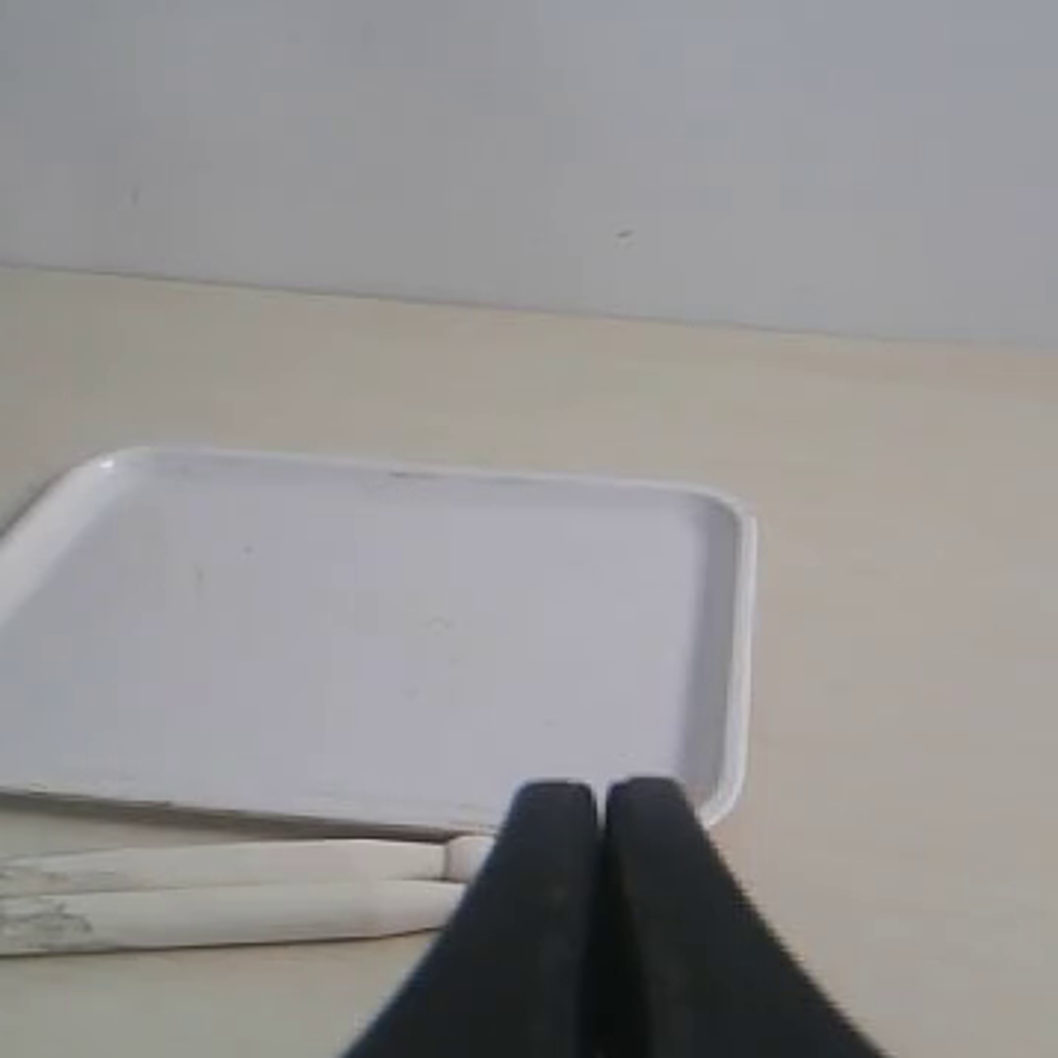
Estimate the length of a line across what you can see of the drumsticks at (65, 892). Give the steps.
Physical size ~ 2.5 cm
Edge pixels: (64, 854), (68, 951)
Size in the image = sqrt((68 - 64)**2 + (951 - 854)**2) = 97 px
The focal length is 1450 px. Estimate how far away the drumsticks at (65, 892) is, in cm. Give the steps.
Depth = focal length * physical size / size in the image = 1450 * 2.5 / 97 = 37.4 cm
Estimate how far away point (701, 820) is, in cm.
40.2
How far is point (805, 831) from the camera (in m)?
0.41
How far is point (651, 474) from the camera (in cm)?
57.9
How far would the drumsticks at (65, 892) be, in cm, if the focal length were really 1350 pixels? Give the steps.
Depth = focal length * physical size / size in the image = 1350 * 2.5 / 97 = 34.8 cm
